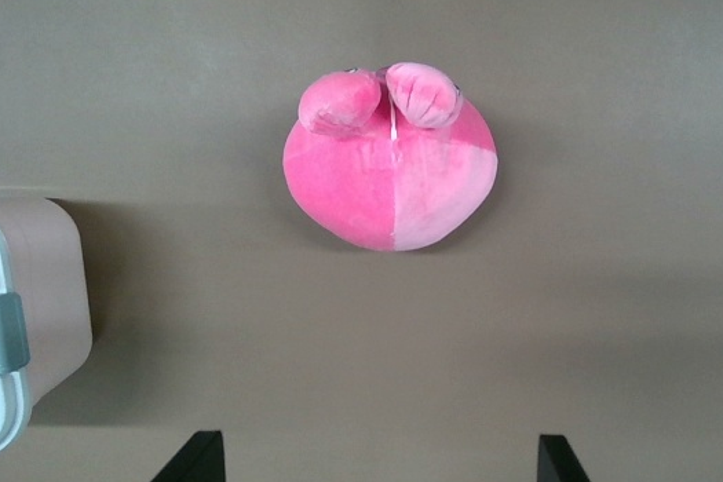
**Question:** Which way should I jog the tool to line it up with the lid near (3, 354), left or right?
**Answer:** Left.

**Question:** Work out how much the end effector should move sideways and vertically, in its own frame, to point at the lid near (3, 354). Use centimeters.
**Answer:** Left 32.3 cm; down 5.1 cm.

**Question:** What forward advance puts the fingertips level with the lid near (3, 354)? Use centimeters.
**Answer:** 25.9 cm.

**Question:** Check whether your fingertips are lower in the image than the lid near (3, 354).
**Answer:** Yes.

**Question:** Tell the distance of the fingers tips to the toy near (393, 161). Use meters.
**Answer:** 0.271 m.

